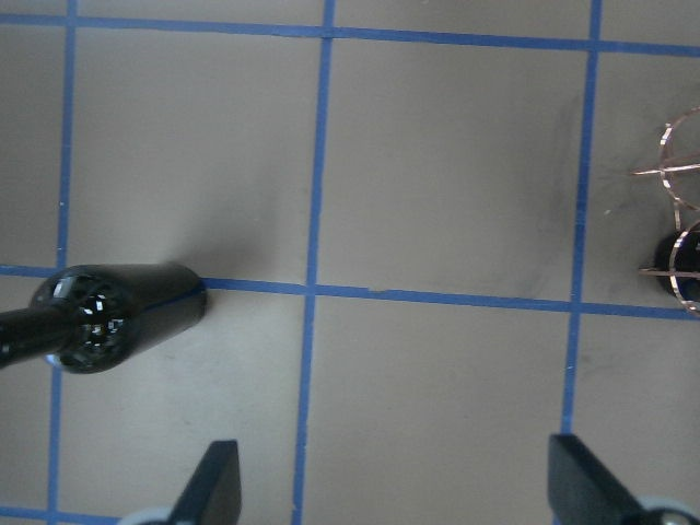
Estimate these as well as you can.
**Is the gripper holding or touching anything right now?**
No, nothing

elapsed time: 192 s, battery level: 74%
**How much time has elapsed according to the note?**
192 s

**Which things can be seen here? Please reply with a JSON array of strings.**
["dark bottle", "copper-coloured wire object", "black object by the wire", "blue grid lines", "pale surface", "gripper fingers"]

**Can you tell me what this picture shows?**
A view from above of a pale surface marked with a grid of blue lines, with a dark glossy bottle on the left, a copper-coloured wire object on the right and gripper fingers at the bottom.

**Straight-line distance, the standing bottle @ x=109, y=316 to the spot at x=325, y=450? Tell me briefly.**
25.0 cm

